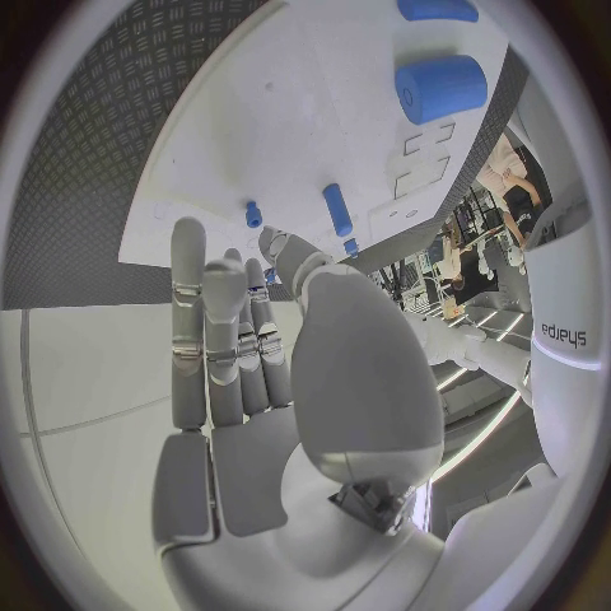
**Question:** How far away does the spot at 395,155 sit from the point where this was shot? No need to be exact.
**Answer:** 126 mm

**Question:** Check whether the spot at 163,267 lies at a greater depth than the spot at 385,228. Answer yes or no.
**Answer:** No

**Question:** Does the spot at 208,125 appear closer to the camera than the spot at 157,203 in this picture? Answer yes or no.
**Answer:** Yes

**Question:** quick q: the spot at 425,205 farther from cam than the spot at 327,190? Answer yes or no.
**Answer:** Yes

